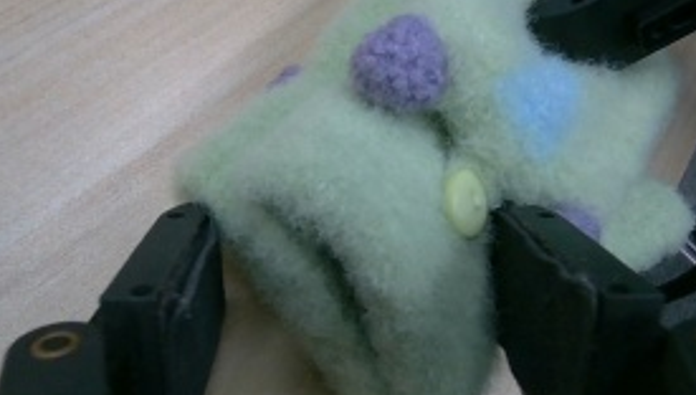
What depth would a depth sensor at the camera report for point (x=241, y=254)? 90 millimetres
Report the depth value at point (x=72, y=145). 106 millimetres
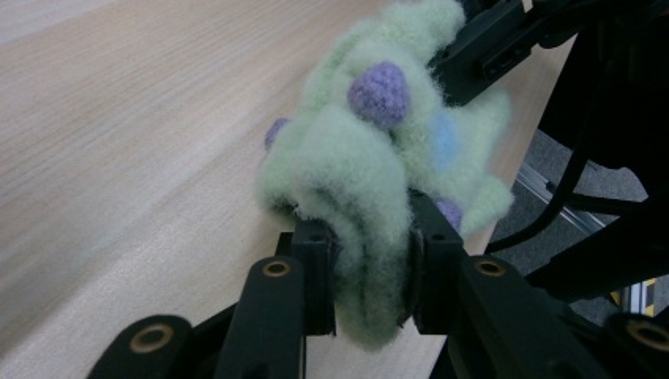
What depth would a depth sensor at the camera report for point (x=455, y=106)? 118 millimetres
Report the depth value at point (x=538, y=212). 1056 millimetres
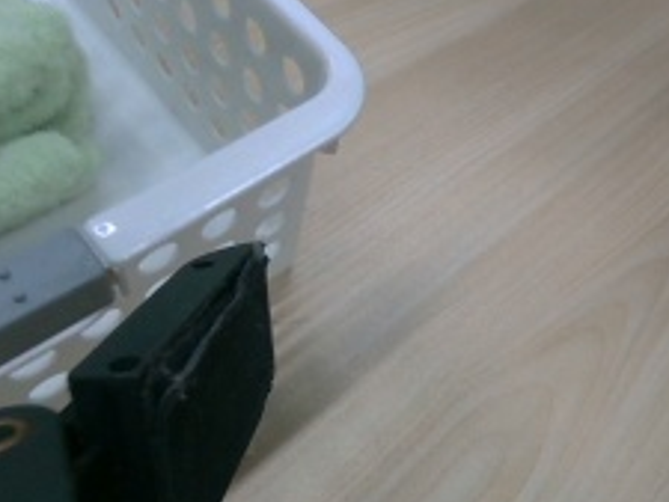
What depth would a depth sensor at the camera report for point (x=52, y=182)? 181 millimetres
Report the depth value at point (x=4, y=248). 195 millimetres
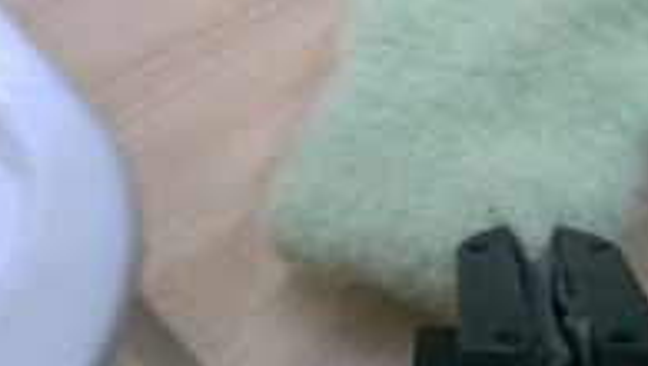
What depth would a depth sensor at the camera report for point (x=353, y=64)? 135 millimetres
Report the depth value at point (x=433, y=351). 84 millimetres
